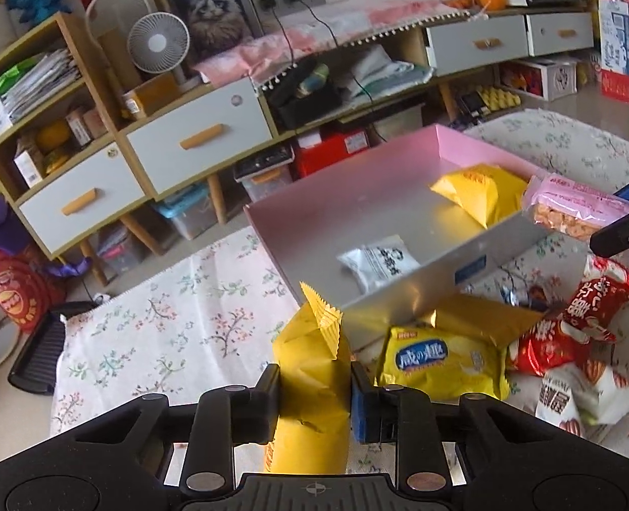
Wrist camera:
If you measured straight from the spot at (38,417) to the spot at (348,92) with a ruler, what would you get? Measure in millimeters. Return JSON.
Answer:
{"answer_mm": 1275}
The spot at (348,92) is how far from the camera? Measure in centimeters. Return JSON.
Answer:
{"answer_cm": 104.3}
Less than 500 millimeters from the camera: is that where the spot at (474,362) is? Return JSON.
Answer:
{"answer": true}
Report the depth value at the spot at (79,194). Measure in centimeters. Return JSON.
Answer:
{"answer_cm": 89.9}
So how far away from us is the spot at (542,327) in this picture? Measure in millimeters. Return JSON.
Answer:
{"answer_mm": 187}
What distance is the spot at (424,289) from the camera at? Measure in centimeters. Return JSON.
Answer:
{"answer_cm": 25.7}
